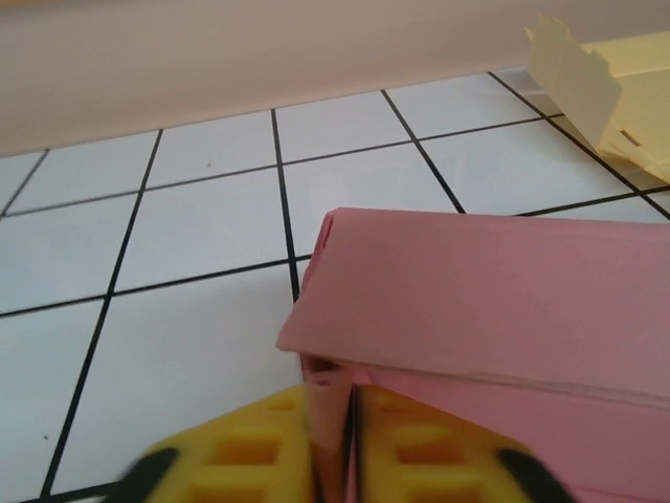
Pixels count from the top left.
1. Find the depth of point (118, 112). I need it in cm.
38.5 centimetres
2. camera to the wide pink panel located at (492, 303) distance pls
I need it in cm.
7.9 centimetres
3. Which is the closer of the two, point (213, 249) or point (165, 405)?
point (165, 405)
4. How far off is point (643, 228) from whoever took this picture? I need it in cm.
9.1 centimetres
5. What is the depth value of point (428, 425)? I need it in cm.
7.0 centimetres
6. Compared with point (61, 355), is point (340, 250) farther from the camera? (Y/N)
N
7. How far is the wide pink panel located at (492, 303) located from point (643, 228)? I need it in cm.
4.3 centimetres
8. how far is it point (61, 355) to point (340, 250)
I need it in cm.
17.3 centimetres
